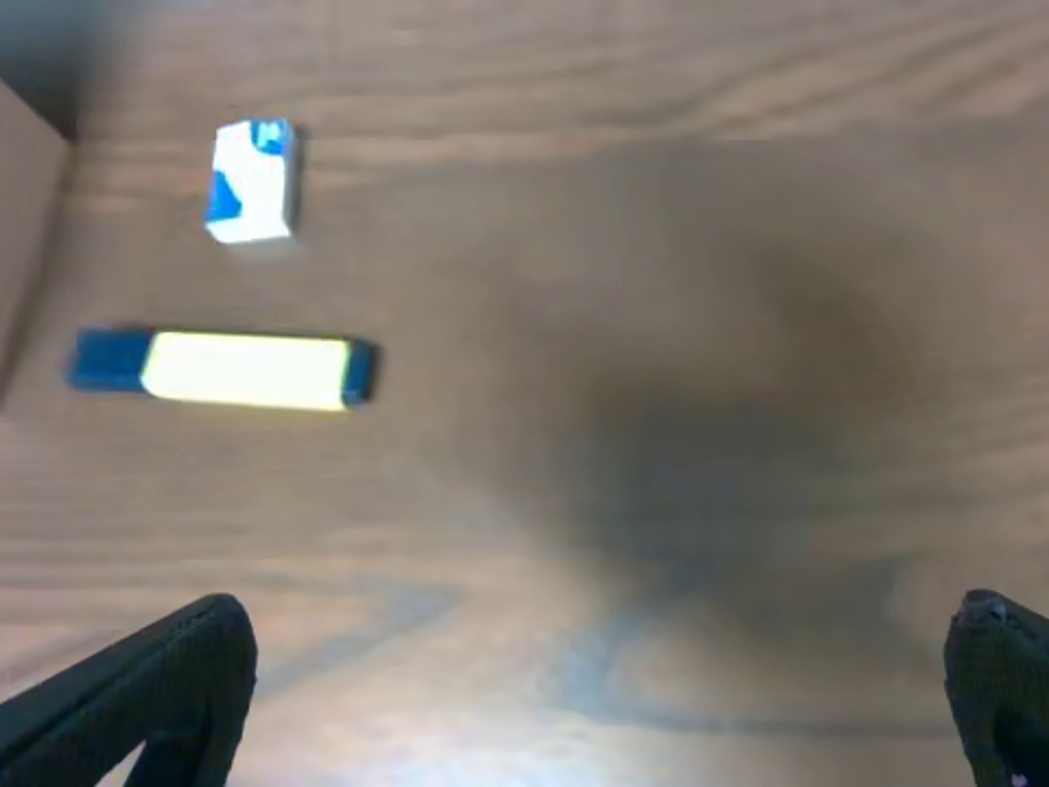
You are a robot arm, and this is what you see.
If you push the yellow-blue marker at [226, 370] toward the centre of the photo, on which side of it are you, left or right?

left

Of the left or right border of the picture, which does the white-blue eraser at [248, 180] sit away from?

right

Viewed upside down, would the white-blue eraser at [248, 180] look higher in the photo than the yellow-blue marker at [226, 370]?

no

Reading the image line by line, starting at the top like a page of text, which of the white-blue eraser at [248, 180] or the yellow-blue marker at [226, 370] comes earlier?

the white-blue eraser

